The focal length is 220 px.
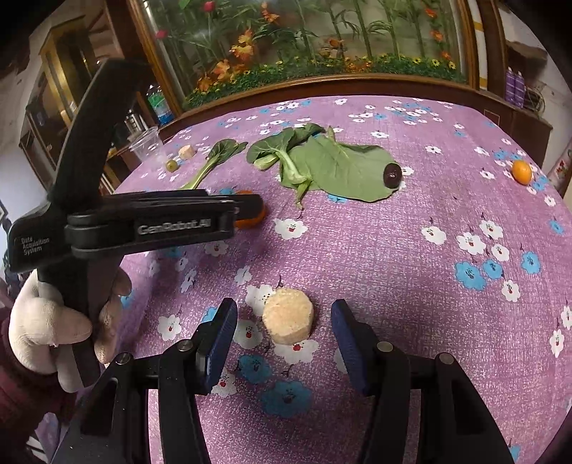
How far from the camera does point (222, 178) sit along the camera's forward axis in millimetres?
267

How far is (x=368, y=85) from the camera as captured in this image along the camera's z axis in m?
0.800

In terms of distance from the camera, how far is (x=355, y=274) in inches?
5.40

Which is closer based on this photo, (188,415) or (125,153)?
(188,415)

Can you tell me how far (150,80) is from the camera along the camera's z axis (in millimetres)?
959

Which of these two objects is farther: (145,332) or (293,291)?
(145,332)

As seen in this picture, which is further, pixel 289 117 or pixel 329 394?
pixel 289 117

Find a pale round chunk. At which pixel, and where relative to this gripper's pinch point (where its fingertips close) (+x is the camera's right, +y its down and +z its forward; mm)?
(287,316), offset (2, 1, -16)

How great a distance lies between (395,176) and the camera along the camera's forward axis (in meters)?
0.173

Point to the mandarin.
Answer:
[250,221]

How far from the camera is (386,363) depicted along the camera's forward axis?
0.064 m

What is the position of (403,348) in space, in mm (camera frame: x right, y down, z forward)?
(67, 56, 99)

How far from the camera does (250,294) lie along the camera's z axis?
14.4 centimetres

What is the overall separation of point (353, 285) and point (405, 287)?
3.5 cm

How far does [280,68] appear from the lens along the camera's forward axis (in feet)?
2.946

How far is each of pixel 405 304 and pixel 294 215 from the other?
11.4 cm

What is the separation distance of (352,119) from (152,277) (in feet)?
1.211

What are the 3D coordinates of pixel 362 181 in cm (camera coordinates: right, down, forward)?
(7.7, -6.3, 19.4)

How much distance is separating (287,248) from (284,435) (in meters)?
0.126
